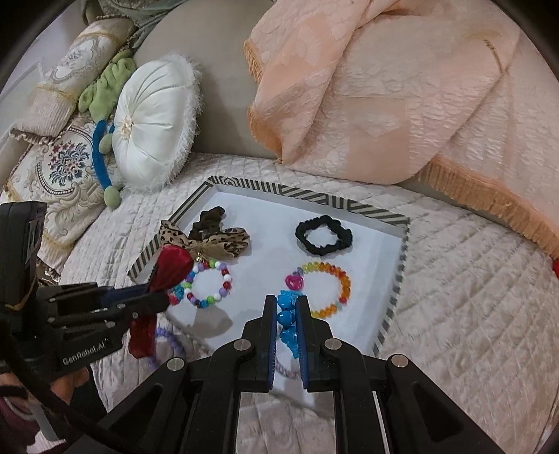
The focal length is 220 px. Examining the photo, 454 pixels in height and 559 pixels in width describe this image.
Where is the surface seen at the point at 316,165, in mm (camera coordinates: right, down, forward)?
(61, -142, 350)

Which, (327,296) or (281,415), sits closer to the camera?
(281,415)

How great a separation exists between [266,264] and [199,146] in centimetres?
47.2

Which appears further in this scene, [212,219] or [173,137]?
[173,137]

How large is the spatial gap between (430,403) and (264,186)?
0.317m

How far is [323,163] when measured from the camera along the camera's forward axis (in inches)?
13.38

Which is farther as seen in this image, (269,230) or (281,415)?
(269,230)

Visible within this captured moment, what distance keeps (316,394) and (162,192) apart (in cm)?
51.0

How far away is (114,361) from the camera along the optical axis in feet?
0.700

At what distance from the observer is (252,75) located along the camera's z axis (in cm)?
31.7

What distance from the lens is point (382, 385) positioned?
0.062m

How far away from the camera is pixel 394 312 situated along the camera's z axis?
0.164 m

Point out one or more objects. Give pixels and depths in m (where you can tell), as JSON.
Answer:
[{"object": "purple bead bracelet", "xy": [167, 341]}, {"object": "peach fringed blanket", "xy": [383, 94], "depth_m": 0.211}, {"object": "blue spiral hair tie", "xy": [288, 317]}, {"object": "white round cushion", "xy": [153, 126], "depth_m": 0.354}, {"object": "striped-rim tray", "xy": [398, 278], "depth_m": 0.190}]

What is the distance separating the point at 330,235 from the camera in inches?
10.71

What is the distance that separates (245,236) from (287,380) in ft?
0.598

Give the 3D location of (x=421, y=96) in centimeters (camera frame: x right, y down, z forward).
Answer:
(17.5, -18.8, 17.5)

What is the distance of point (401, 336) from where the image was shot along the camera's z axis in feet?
0.601

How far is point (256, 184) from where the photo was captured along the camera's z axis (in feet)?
1.054
